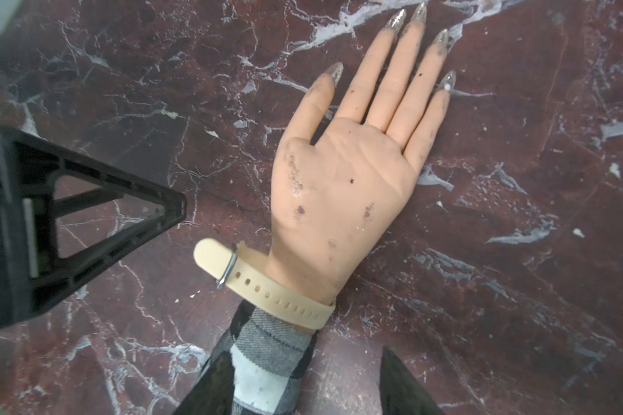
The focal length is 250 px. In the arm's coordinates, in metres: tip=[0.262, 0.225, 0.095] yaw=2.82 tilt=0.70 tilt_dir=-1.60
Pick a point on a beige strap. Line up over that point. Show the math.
Beige strap: pixel (294, 308)
Spot straight below the gripper: (335, 324)
Offset right in the picture ≈ -0.014 m
Offset up in the picture ≈ 0.014 m
Picture right, in the arm's axes = (cos(yaw), sin(yaw)) = (cos(2.82), sin(2.82)) = (-0.949, 0.316)
Picture up, in the arm's axes = (-sin(yaw), cos(yaw)) = (-0.316, -0.949)
Move = offset right × picture right + offset up × picture up = -0.014 × (-0.949, 0.316) + 0.014 × (-0.316, -0.949) = (0.009, -0.018) m
Target = tip + move = (0.262, 0.225) + (0.009, -0.018) = (0.271, 0.207) m
Distance to move = √(0.009² + (-0.018)²) = 0.02012 m
Lined up before the move (within 0.02 m)? 0.02012 ≥ 0.02, so no
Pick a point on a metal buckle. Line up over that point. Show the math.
Metal buckle: pixel (234, 250)
Spot straight below the gripper: (335, 324)
Offset right in the picture ≈ -0.036 m
Offset up in the picture ≈ 0.041 m
Picture right, in the arm's axes = (cos(yaw), sin(yaw)) = (cos(2.82), sin(2.82)) = (-0.949, 0.316)
Picture up, in the arm's axes = (-sin(yaw), cos(yaw)) = (-0.316, -0.949)
Move = offset right × picture right + offset up × picture up = -0.036 × (-0.949, 0.316) + 0.041 × (-0.316, -0.949) = (0.021, -0.050) m
Target = tip + move = (0.262, 0.225) + (0.021, -0.050) = (0.283, 0.175) m
Distance to move = √(0.021² + (-0.050)²) = 0.054 m
Lined up before the move (within 0.02 m)? 0.054 ≥ 0.02, so no
